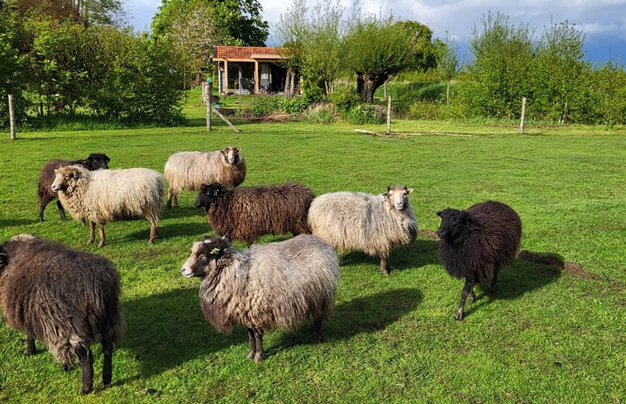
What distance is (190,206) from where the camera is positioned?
9.31 meters

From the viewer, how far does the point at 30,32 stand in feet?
68.8

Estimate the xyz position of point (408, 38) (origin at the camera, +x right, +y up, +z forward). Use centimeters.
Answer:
(711, 1214, 3488)

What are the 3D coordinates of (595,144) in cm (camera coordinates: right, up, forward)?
(1093, 221, 1819)

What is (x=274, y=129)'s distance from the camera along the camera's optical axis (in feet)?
75.2

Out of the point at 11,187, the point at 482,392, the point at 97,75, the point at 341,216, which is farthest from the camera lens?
the point at 97,75

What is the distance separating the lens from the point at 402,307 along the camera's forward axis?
5.12 metres

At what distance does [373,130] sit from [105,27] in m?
15.1

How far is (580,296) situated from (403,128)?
19618mm

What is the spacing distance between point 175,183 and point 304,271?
5863mm

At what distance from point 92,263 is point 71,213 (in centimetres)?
385

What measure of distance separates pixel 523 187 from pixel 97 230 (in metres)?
8.88

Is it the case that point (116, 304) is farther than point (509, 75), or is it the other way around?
point (509, 75)

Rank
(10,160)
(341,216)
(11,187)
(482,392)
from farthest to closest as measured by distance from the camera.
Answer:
(10,160)
(11,187)
(341,216)
(482,392)

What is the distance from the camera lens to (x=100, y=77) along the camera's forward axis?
21938 mm

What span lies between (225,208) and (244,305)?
9.07 feet

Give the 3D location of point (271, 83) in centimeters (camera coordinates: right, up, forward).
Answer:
(-384, 1107, 4372)

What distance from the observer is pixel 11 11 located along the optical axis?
73.3 feet

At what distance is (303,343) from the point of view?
14.5 feet

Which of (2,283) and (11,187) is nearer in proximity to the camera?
(2,283)

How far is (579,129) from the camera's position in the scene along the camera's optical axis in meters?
23.9

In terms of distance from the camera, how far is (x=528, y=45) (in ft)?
106

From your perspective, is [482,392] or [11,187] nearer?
[482,392]
